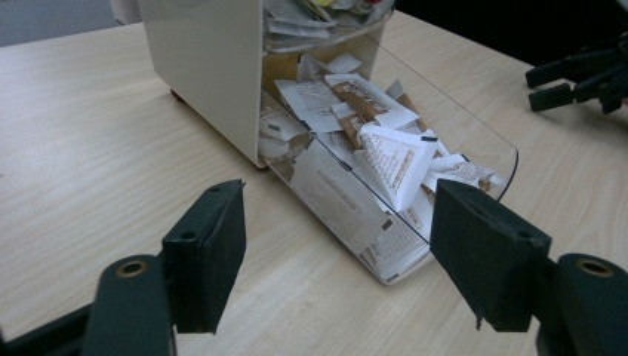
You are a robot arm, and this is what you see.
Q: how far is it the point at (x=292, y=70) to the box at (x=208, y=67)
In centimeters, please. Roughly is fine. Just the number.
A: 6
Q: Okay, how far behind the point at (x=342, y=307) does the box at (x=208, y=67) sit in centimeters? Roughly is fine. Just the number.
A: 3
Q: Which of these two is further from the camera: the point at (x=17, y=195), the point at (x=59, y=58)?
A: point at (x=59, y=58)
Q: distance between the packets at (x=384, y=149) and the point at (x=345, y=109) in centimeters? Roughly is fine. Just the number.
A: 6
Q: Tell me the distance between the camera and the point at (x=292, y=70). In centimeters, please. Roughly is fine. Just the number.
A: 24
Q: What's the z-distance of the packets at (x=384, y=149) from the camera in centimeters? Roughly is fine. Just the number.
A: 20
